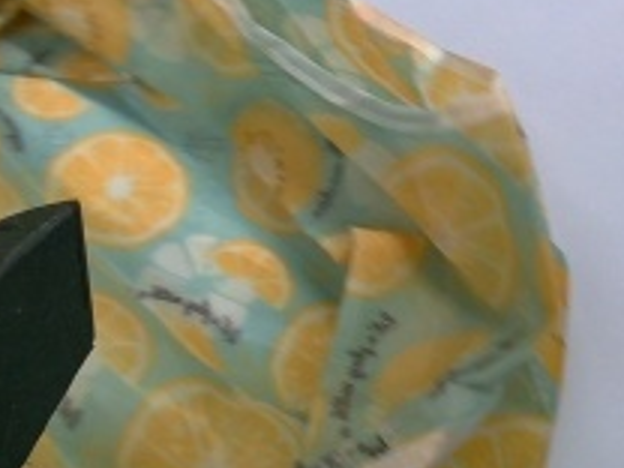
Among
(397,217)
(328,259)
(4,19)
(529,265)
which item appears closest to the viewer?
(529,265)

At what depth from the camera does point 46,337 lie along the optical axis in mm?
84

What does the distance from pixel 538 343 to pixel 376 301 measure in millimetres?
48

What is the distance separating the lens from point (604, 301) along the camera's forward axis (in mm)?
260

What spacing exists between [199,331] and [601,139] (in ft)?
0.670

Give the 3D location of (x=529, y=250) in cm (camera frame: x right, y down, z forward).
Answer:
(6.0, 0.4, 18.0)

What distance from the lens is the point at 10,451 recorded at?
7.7cm

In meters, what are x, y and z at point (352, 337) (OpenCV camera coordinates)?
(0.011, 0.028, 0.184)

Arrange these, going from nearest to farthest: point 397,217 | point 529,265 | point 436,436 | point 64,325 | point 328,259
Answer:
point 64,325 < point 436,436 < point 529,265 < point 397,217 < point 328,259

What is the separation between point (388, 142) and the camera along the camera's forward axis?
19.0 centimetres

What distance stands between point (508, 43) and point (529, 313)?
0.184 metres

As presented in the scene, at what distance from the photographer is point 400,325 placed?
7.36 inches

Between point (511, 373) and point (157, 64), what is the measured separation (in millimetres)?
162

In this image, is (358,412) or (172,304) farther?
(172,304)

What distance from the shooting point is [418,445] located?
0.518 feet

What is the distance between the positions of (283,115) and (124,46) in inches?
2.61

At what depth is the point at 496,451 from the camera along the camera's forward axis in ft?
0.598

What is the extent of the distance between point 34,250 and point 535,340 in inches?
5.91

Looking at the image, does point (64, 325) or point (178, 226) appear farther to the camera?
point (178, 226)

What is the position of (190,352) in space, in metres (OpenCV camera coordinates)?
(-0.040, 0.038, 0.217)

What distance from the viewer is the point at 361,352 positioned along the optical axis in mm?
182

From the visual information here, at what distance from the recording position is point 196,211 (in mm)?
248

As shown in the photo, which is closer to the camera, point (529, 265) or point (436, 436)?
point (436, 436)
